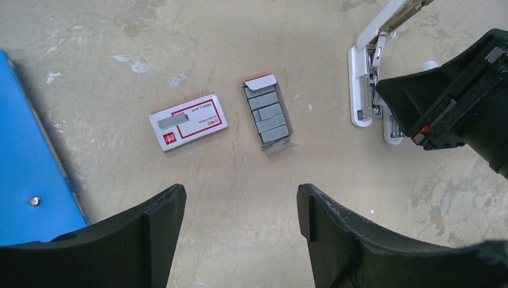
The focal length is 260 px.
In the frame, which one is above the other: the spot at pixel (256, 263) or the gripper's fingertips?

The gripper's fingertips.

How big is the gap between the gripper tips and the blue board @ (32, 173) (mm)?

180mm.

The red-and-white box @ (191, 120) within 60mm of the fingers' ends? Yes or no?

No.

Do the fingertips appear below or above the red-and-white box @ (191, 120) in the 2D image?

Below.

